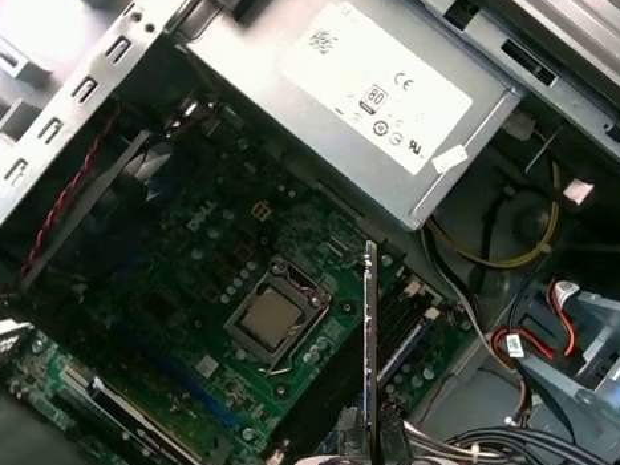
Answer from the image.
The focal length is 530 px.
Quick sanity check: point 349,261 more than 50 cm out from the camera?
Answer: No
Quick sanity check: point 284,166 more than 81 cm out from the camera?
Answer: No
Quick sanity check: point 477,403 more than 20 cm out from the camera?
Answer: Yes
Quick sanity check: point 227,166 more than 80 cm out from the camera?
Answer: No
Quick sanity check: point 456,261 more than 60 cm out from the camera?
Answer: No
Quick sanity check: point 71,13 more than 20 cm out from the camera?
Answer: Yes
